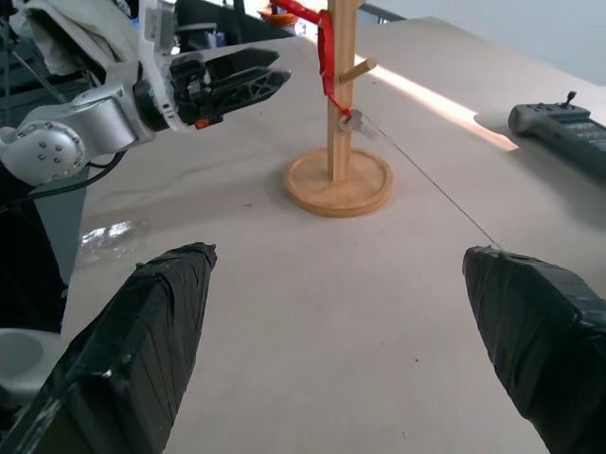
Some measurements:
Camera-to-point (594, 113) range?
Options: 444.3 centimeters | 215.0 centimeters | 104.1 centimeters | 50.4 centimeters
50.4 centimeters
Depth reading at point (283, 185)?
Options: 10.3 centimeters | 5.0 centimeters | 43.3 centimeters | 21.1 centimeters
43.3 centimeters
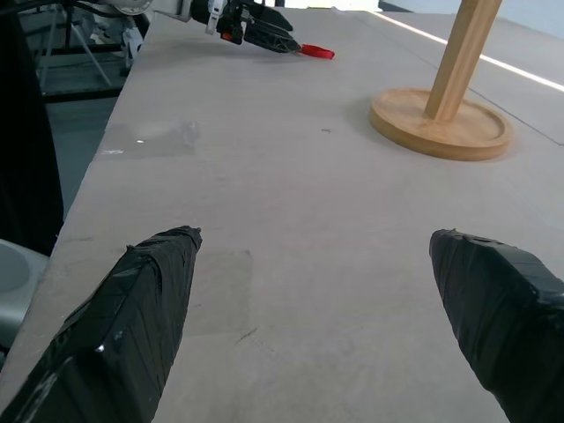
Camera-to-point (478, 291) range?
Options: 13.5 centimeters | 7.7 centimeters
7.7 centimeters
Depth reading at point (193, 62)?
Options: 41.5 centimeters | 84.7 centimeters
41.5 centimeters
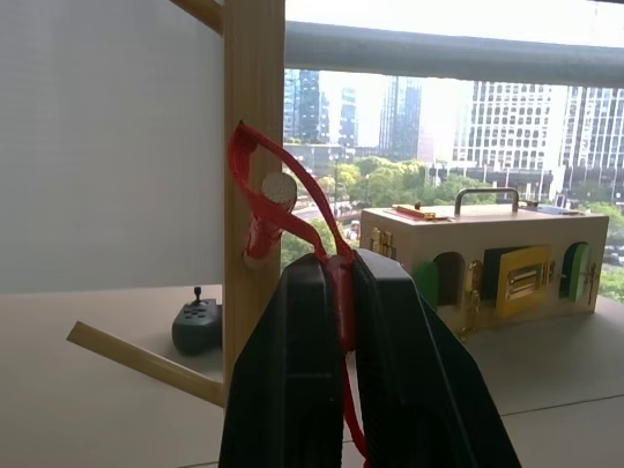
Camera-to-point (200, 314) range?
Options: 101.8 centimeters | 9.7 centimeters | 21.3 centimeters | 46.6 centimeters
46.6 centimeters
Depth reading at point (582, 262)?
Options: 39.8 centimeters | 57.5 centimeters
57.5 centimeters
